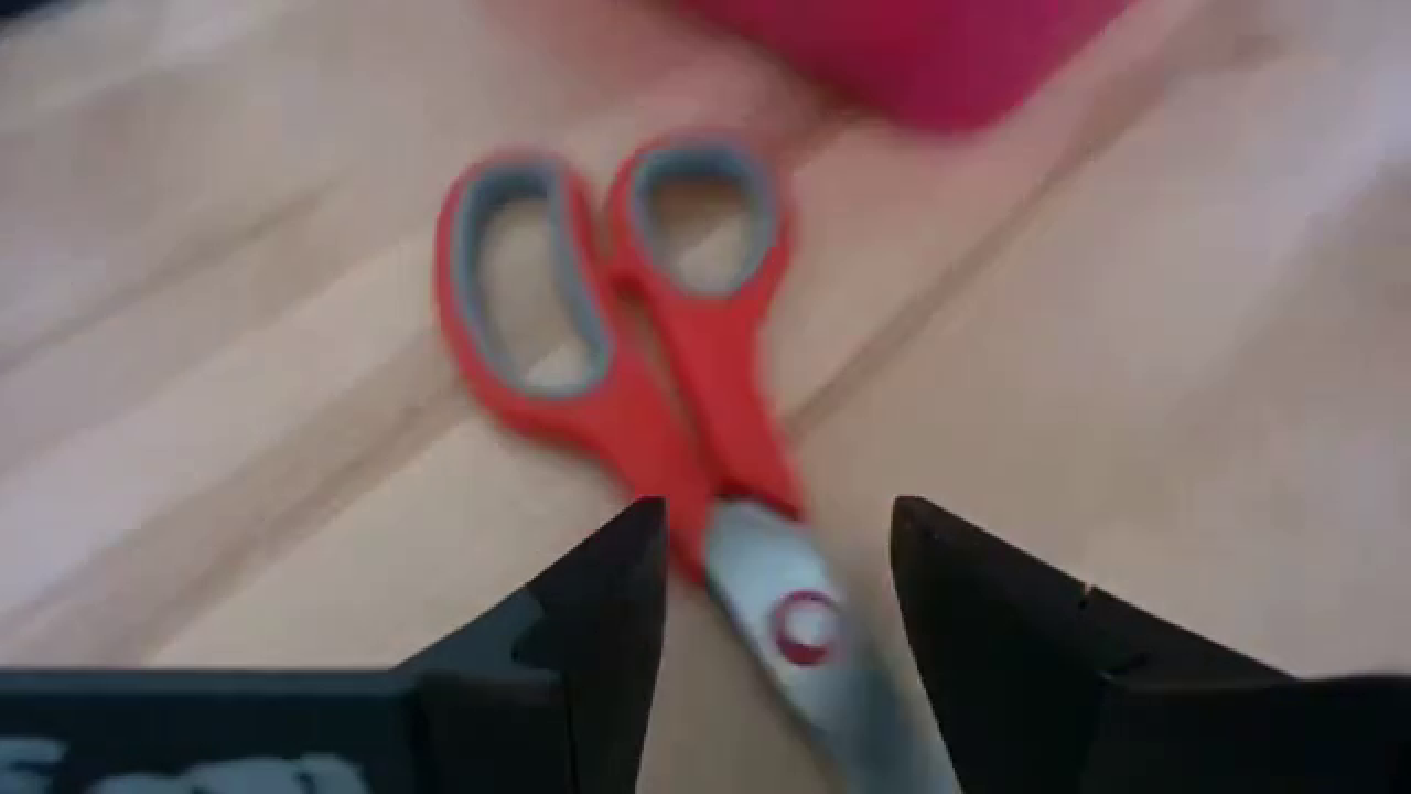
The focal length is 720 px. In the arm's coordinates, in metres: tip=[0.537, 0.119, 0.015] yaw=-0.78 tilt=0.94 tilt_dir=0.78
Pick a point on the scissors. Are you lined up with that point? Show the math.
Scissors: at (638, 378)
Spot straight below the gripper: (769, 552)
Offset right in the picture ≈ -0.024 m
Offset up in the picture ≈ 0.031 m
Picture right, in the arm's axes = (cos(yaw), sin(yaw)) = (cos(-0.78), sin(-0.78)) = (0.711, -0.703)
Picture up, in the arm's axes = (-sin(yaw), cos(yaw)) = (0.703, 0.711)
Move = offset right × picture right + offset up × picture up = -0.024 × (0.711, -0.703) + 0.031 × (0.703, 0.711) = (0.005, 0.039) m
New position = tip + move = (0.537, 0.119) + (0.005, 0.039) = (0.542, 0.158) m
Length of the move = √(0.005² + 0.039²) = 0.039 m
Lined up (within 0.02 m)? 0.039 ≥ 0.02, so no
